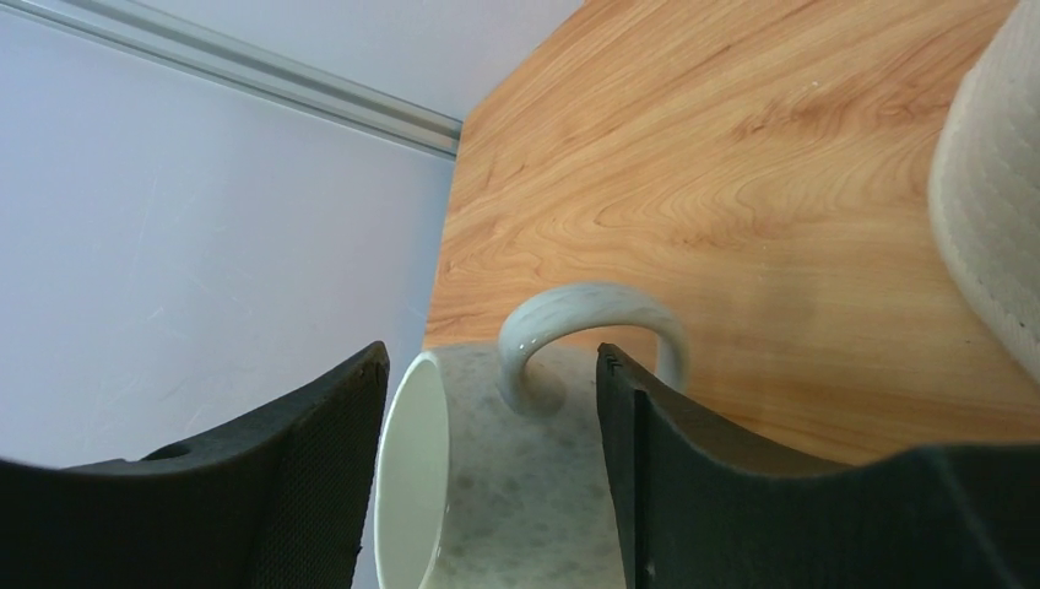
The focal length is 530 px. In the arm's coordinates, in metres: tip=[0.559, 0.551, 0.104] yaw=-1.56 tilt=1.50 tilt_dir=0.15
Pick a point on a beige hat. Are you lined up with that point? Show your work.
Beige hat: at (989, 209)
Where the gripper would land if it went straight down: (499, 361)
Gap right in the picture ≈ 0.096 m
Gap up in the picture ≈ 0.009 m
Picture right, in the arm's axes = (cos(yaw), sin(yaw)) = (cos(-1.56), sin(-1.56)) = (0.011, -1.000)
Picture up, in the arm's axes = (-sin(yaw), cos(yaw)) = (1.000, 0.011)
Move = gap right * picture right + gap up * picture up = 0.096 * (0.011, -1.000) + 0.009 * (1.000, 0.011) = (0.010, -0.096) m
Goal = tip + move = (0.559, 0.551) + (0.010, -0.096) = (0.569, 0.455) m
Distance to move = sqrt(0.010^2 + (-0.096)^2) = 0.097 m
Lined up (within 0.02 m)? 0.097 >= 0.02, so no
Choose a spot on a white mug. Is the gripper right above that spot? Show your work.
White mug: at (527, 490)
Where the gripper would land if it went straight down: (499, 361)
Gap right in the picture ≈ 0.002 m
Gap up in the picture ≈ -0.035 m
Picture right, in the arm's axes = (cos(yaw), sin(yaw)) = (cos(-1.56), sin(-1.56)) = (0.011, -1.000)
Picture up, in the arm's axes = (-sin(yaw), cos(yaw)) = (1.000, 0.011)
Move = gap right * picture right + gap up * picture up = 0.002 * (0.011, -1.000) + (-0.035) * (1.000, 0.011) = (-0.035, -0.002) m
Goal = tip + move = (0.559, 0.551) + (-0.035, -0.002) = (0.524, 0.549) m
Distance to move = sqrt((-0.035)^2 + (-0.002)^2) = 0.035 m
Lined up (within 0.02 m)? 0.035 >= 0.02, so no
